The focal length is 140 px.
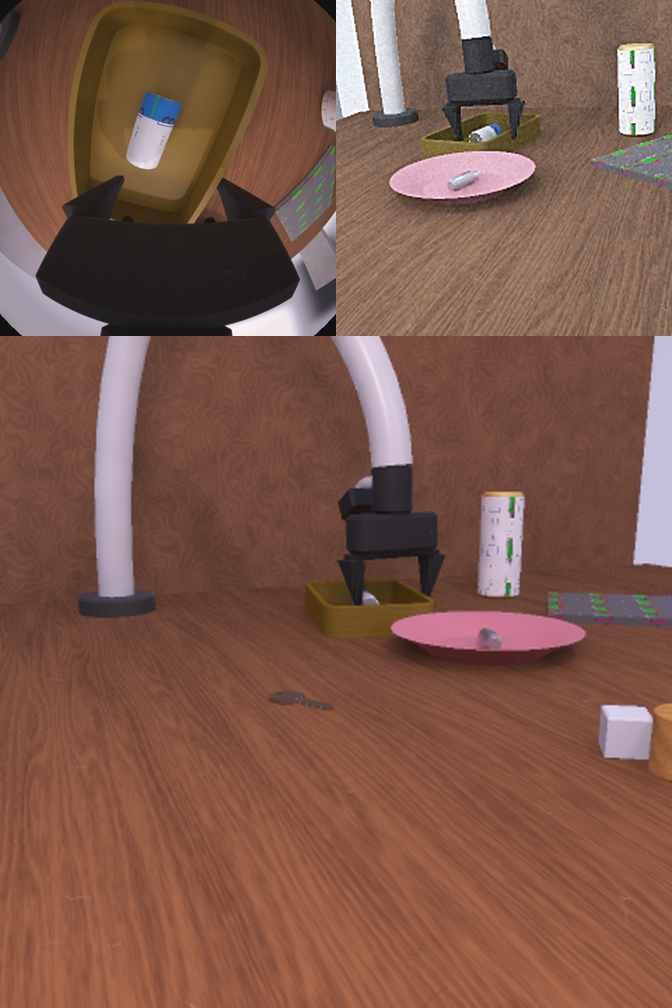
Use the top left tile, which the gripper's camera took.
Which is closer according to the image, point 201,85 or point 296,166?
point 201,85

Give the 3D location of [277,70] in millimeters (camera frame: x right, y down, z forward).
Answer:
(102, -92, 78)

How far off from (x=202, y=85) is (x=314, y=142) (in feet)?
0.57

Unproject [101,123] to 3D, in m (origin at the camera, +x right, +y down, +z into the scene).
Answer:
(-0.057, -0.038, 0.105)

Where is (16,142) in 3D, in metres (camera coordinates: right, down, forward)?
(-0.220, -0.037, 0.111)

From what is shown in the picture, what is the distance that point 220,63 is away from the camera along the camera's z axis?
81mm

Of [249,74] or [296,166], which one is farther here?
[296,166]

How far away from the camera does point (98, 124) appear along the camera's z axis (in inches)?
4.14

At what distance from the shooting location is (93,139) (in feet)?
0.37

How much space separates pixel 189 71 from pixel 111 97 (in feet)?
0.21

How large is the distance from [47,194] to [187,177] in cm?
20.8

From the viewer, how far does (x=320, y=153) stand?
0.378ft

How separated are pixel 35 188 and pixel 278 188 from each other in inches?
14.25

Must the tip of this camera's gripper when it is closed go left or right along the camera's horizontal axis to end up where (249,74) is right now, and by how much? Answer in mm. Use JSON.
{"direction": "right", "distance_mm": 56}

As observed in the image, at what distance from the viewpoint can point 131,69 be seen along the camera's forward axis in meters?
0.09

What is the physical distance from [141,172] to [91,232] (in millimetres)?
90

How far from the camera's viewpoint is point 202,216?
163 millimetres

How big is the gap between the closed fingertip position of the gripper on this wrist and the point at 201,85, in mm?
79

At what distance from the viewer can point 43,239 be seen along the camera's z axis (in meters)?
0.25

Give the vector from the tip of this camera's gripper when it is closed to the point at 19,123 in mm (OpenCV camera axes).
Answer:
(-198, -68, -13)

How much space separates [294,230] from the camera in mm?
193

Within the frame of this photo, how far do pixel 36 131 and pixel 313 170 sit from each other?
0.38 meters

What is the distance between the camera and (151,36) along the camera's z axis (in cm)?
7.1
